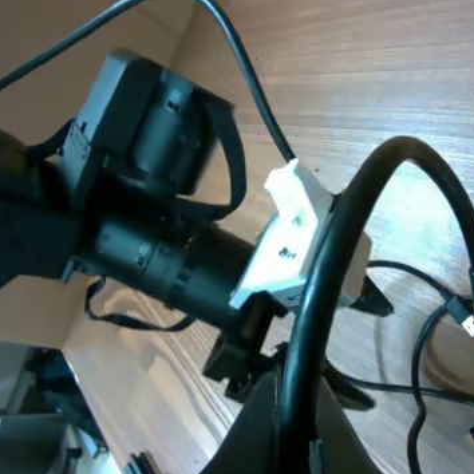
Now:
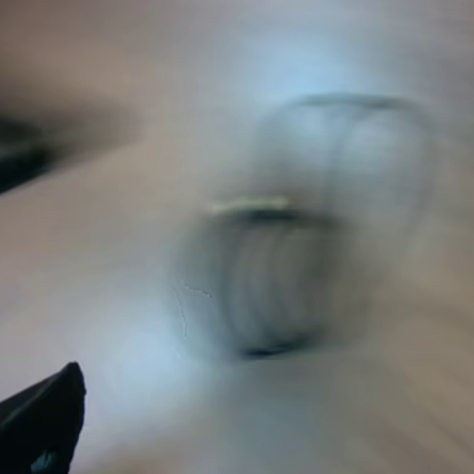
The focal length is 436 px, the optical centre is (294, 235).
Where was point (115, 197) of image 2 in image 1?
hidden
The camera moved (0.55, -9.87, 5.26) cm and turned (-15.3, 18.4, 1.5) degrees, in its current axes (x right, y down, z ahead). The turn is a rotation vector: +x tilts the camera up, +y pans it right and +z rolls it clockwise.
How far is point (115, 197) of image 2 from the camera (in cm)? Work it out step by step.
Match in image 1: hidden, so can't triangulate
Estimated depth: about 39.7 cm
